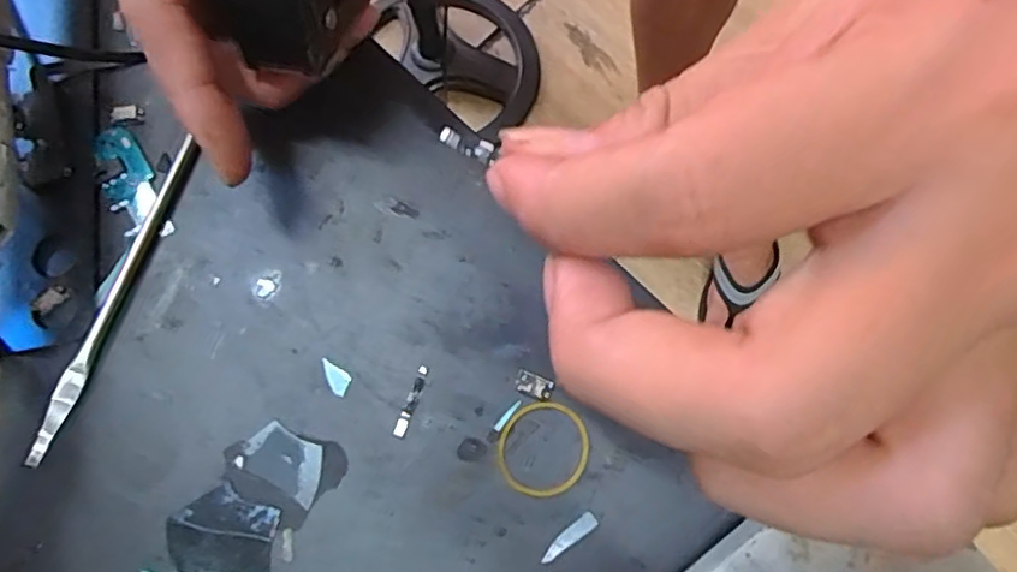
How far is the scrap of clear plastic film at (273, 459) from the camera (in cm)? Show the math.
Opposite edges: (241, 444), (317, 491)
Real size: about 2.7 cm
Apparent size = sqrt((317 - 241)^2 + (491 - 444)^2) = 89 px
Focal length: about 690 px
Depth = focal length * real size / apparent size = 690 * 2.7 / 89 = 20.9 cm
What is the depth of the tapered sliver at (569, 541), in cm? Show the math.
Opposite edges: (540, 562), (595, 516)
Real size: about 2.1 cm
Apparent size = sqrt((595 - 540)^2 + (562 - 516)^2) = 72 px
Depth = focal length * real size / apparent size = 690 * 2.1 / 72 = 20.1 cm
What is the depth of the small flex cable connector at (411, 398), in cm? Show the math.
Opposite edges: (426, 366), (396, 438)
Real size: about 2.4 cm
Apparent size = sqrt((426 - 396)^2 + (438 - 366)^2) = 78 px
Depth = focal length * real size / apparent size = 690 * 2.4 / 78 = 21.2 cm
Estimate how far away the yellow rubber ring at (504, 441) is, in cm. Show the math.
Opposite edges: (543, 401), (543, 498)
Real size: about 3.0 cm
Apparent size = 498 - 401 = 97 px
Depth = focal length * real size / apparent size = 690 * 3.0 / 97 = 21.3 cm
